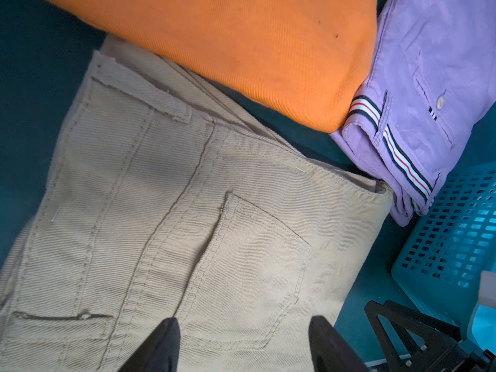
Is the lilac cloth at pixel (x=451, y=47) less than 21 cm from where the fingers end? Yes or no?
No

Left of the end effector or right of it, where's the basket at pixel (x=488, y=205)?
right

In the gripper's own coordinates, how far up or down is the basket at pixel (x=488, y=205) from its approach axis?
4.1 cm down

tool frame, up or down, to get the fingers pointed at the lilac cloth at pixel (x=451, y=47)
Up

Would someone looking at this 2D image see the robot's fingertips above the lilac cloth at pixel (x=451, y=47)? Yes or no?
No

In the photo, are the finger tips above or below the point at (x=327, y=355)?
Above

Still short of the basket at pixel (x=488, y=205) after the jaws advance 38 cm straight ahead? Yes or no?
No

